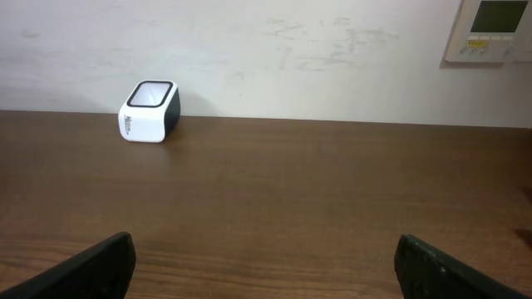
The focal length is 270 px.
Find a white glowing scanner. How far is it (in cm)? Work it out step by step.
Location: (150, 110)
Edge pixels: (120, 111), (179, 111)
Apparent size = 179 - 120 = 59 px
True size ≈ 11.7 cm
Distance = focal length × true size / apparent size = 270 × 11.7 / 59 = 53.5 cm
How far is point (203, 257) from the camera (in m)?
0.294
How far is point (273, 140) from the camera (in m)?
0.537
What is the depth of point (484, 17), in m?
0.495
